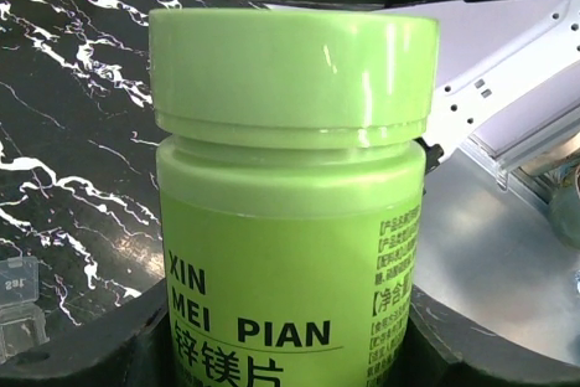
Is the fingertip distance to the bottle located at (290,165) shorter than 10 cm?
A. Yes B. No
A
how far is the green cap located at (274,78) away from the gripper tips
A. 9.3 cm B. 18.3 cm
A
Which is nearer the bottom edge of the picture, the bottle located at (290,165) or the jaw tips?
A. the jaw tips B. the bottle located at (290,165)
A
